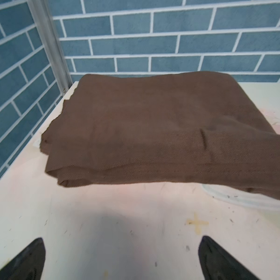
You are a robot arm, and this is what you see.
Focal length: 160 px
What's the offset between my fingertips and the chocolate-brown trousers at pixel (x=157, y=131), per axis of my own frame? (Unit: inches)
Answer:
2.2 in right / 0.3 in up / 6.2 in forward
